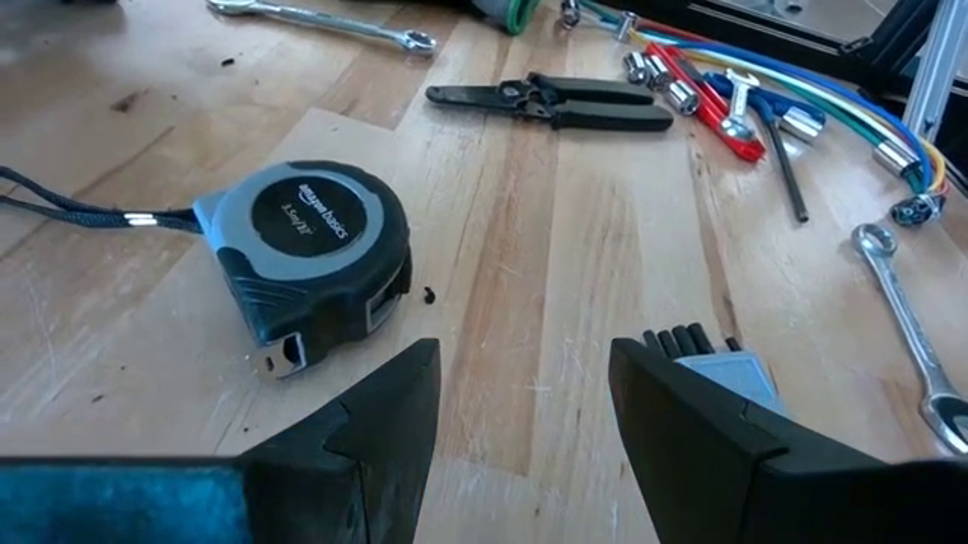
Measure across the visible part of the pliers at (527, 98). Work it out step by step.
Actual span ≈ 15.7 cm
Endpoints: (427, 88), (671, 114)
Span in the image = √((671 − 427)² + (114 − 88)²) = 245 px
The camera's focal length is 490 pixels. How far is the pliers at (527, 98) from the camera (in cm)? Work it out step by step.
Depth = focal length × actual span ÷ span in the image = 490 × 15.7 ÷ 245 = 31.4 cm
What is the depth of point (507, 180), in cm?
24.5
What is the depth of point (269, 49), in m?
0.279
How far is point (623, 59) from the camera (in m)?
0.388
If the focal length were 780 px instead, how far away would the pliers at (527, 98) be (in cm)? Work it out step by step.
Depth = focal length × actual span ÷ span in the image = 780 × 15.7 ÷ 245 = 50.0 cm
